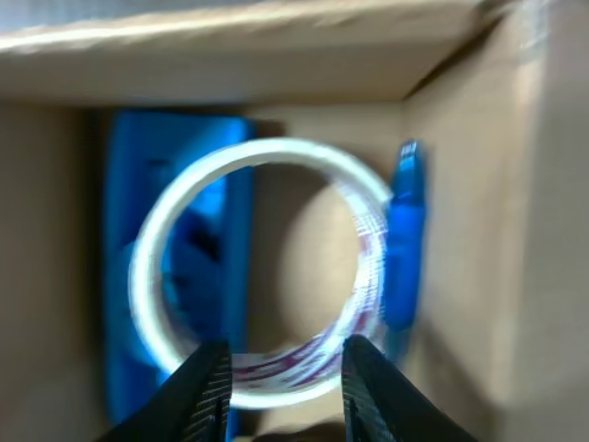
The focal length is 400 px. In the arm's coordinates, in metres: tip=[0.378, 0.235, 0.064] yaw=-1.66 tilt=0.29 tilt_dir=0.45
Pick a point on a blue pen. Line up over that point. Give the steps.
Blue pen: pixel (408, 203)
Where the gripper would land: (310, 273)
Error right in the picture: about 0.030 m
Error up in the picture: about 0.037 m
Picture right, in the arm's axes = (cos(yaw), sin(yaw)) = (cos(-1.66), sin(-1.66)) = (-0.089, -0.996)
Picture up, in the arm's axes = (-sin(yaw), cos(yaw)) = (0.996, -0.089)
Move = error right * picture right + error up * picture up = 0.030 * (-0.089, -0.996) + 0.037 * (0.996, -0.089) = (0.034, -0.033) m
New position = tip + move = (0.378, 0.235) + (0.034, -0.033) = (0.412, 0.202) m
Distance to move = sqrt(0.034^2 + (-0.033)^2) = 0.047 m
Lined up before moving (within 0.02 m)? 0.047 >= 0.02, so no
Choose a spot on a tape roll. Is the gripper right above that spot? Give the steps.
Tape roll: pixel (280, 379)
Where the gripper would land: (310, 273)
Error right in the picture: about -0.007 m
Error up in the picture: about -0.030 m
Picture right, in the arm's axes = (cos(yaw), sin(yaw)) = (cos(-1.66), sin(-1.66)) = (-0.089, -0.996)
Picture up, in the arm's axes = (-sin(yaw), cos(yaw)) = (0.996, -0.089)
Move = error right * picture right + error up * picture up = -0.007 * (-0.089, -0.996) + (-0.030) * (0.996, -0.089) = (-0.029, 0.010) m
New position = tip + move = (0.378, 0.235) + (-0.029, 0.010) = (0.349, 0.245) m
Distance to move = sqrt((-0.029)^2 + 0.010^2) = 0.031 m
Lined up (within 0.02 m)? 0.031 >= 0.02, so no
